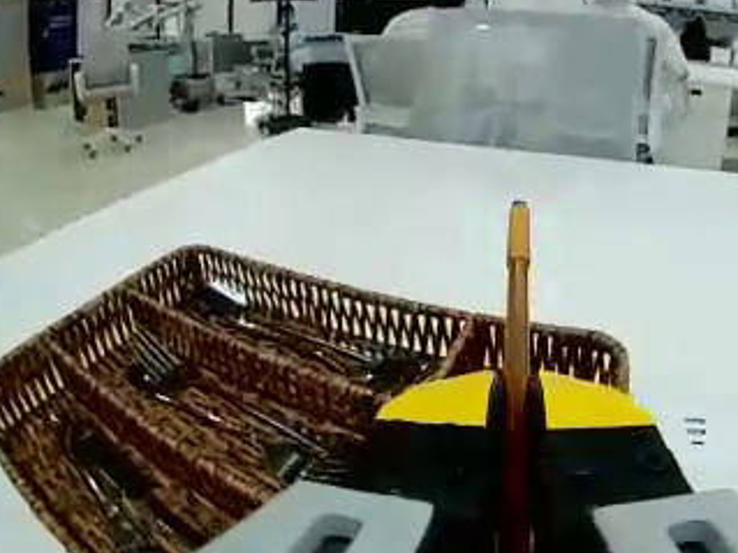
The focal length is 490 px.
[request] Would you say the spot at x=621, y=325 lies more than 30 centimeters from where the camera is?
1: No
2: Yes
[reply] 2
[request] Let me know the depth of the spot at x=403, y=334.
1: 112.4 centimeters
2: 60.9 centimeters
3: 33.0 centimeters
[reply] 3
[request] What is the distance between the camera and the spot at x=163, y=297?
1: 38.1 centimeters
2: 25.3 centimeters
[reply] 1
[request] Distance from the spot at x=403, y=334 to the spot at x=163, y=297?
1: 20.1 centimeters
2: 41.6 centimeters
[reply] 1
[request] For the spot at x=683, y=440 and the spot at x=535, y=177, which is farther from the camera?
1: the spot at x=683, y=440
2: the spot at x=535, y=177
[reply] 2
[request] Depth-wise, which is further back, the spot at x=535, y=130 or the spot at x=651, y=59?
1: the spot at x=535, y=130
2: the spot at x=651, y=59
[reply] 1
[request] how far is the spot at x=535, y=177 from the spot at x=683, y=440 in real life
1: 26.2 centimeters
2: 55.6 centimeters
[reply] 2
